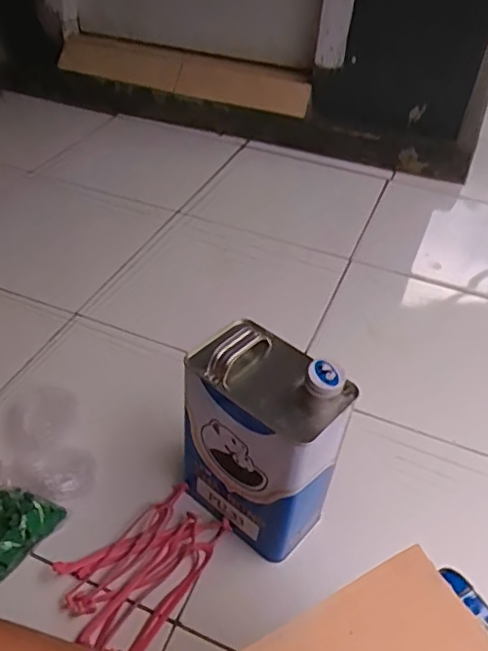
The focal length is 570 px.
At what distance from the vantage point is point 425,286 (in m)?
1.450

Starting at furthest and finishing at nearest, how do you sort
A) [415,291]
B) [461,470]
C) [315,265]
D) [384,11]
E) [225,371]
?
[415,291]
[384,11]
[315,265]
[461,470]
[225,371]

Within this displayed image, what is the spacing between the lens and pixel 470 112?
1.369 meters

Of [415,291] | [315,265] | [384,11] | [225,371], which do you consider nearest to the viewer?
[225,371]

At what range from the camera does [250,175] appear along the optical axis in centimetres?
136.5

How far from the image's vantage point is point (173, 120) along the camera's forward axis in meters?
1.472

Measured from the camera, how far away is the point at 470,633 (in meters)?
0.397

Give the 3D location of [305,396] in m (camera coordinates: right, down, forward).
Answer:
(0.064, 0.074, 0.590)

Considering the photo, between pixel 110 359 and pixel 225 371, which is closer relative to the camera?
pixel 225 371

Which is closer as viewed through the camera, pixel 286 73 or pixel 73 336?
pixel 73 336

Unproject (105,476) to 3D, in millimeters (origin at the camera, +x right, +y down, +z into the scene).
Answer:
(-195, 212, 787)

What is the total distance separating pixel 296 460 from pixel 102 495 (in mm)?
372

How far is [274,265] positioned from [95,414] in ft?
1.579

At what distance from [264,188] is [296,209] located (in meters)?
0.090

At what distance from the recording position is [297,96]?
1.440 meters

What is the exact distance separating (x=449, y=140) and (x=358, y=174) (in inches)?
9.19

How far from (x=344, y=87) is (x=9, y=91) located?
816mm

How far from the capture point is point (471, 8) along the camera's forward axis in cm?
128.1

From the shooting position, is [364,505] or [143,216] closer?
[364,505]

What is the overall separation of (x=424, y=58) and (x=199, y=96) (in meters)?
0.543

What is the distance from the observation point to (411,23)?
130.9 cm

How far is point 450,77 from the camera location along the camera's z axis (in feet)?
4.352

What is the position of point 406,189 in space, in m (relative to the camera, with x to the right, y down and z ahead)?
(0.387, -0.324, 1.393)
